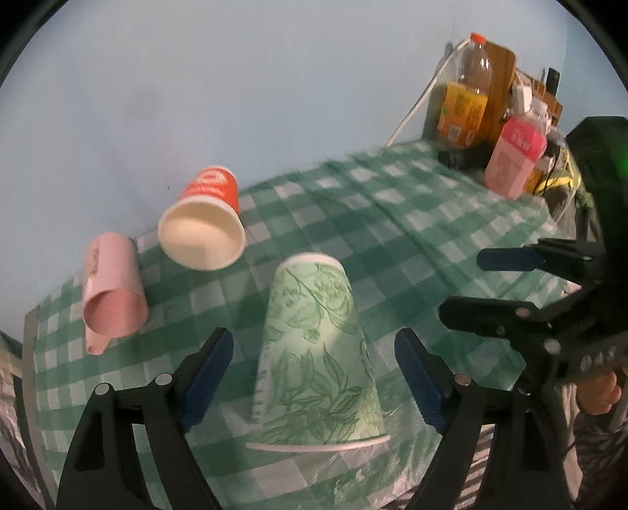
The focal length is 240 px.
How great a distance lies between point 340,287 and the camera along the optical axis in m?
0.156

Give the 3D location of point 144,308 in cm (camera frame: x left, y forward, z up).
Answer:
(16.6, 19.4, -4.4)

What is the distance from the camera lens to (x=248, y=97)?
227 mm

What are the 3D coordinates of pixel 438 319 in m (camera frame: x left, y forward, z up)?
(-0.121, 0.206, -0.054)

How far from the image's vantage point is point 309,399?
9.7cm

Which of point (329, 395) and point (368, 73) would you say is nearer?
point (329, 395)

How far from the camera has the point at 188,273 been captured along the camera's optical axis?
0.240 m

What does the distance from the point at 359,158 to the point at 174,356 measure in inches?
14.86

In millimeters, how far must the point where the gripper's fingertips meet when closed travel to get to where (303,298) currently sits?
19

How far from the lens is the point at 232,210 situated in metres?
0.202

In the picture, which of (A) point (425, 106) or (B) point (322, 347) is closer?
(B) point (322, 347)

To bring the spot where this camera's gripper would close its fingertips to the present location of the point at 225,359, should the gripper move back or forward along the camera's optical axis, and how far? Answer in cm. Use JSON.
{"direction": "back", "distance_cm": 3.1}

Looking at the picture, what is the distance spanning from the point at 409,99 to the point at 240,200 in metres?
0.341

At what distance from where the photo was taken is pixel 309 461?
13.9cm

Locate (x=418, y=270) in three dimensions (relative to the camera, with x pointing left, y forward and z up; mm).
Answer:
(-112, 238, -7)

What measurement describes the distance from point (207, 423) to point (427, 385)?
17.5cm

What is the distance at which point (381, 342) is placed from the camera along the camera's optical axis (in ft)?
0.645

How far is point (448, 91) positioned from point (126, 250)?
1.839 feet

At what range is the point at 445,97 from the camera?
1.070 feet

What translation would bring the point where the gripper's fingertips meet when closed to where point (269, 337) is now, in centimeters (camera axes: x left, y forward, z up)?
(2.4, 0.1, -0.7)

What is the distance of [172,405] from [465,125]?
1.725 ft

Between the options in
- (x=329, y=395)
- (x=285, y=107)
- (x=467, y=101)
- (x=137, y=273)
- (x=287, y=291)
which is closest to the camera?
(x=329, y=395)

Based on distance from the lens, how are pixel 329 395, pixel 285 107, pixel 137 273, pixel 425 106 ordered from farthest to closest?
pixel 425 106
pixel 285 107
pixel 137 273
pixel 329 395

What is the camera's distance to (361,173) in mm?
337

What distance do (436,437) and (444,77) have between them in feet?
1.829

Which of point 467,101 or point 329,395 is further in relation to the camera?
point 467,101

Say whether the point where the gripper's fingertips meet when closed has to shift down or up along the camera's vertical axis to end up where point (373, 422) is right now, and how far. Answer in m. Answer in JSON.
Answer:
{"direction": "down", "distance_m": 0.038}
